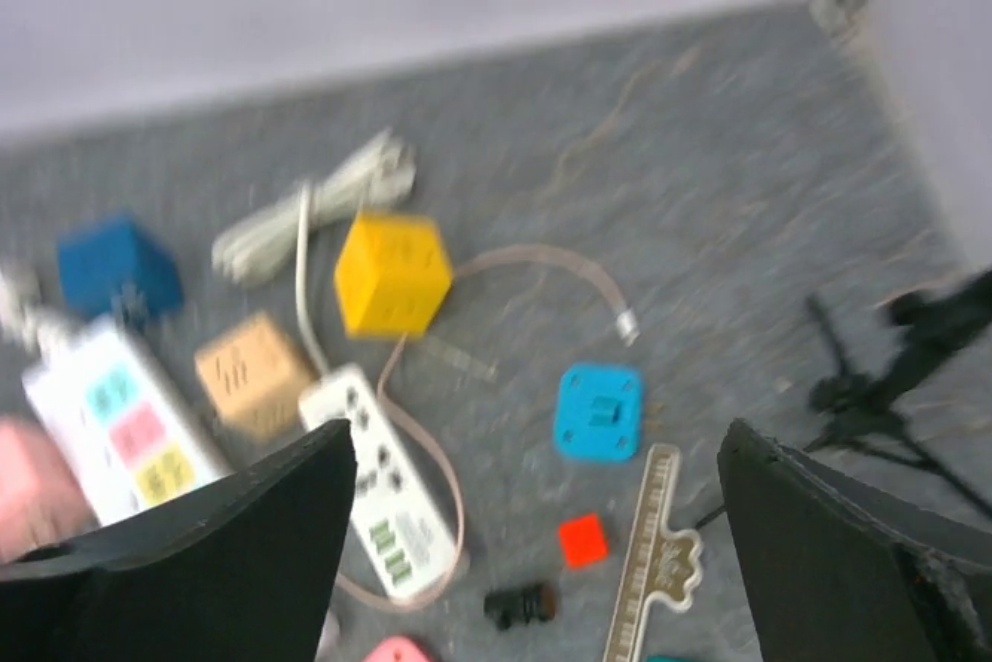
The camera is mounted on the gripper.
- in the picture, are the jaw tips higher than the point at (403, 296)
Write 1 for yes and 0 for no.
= 0
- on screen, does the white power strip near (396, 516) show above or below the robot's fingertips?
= below
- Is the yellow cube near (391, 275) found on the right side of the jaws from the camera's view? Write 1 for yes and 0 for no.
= 0
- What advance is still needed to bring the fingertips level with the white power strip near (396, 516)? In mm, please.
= 95
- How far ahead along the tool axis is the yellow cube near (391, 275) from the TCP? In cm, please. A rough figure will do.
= 23
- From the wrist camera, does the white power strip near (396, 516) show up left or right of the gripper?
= left
